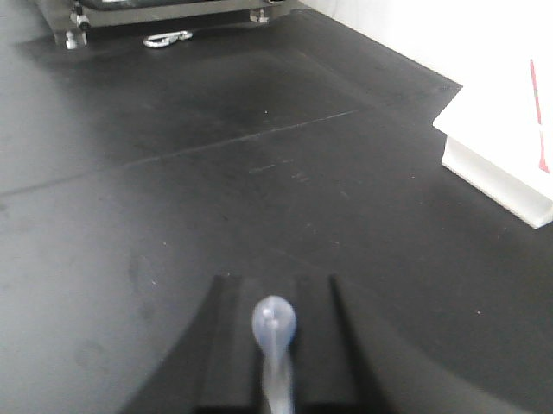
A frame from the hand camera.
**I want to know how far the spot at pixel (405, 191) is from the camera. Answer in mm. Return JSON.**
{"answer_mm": 479}

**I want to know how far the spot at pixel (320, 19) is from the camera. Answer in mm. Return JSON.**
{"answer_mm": 958}

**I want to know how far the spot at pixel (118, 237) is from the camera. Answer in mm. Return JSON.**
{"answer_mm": 401}

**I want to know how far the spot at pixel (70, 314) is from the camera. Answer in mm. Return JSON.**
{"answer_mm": 334}

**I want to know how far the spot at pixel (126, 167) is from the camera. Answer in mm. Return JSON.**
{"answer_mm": 488}

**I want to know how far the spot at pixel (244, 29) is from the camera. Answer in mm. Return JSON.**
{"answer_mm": 883}

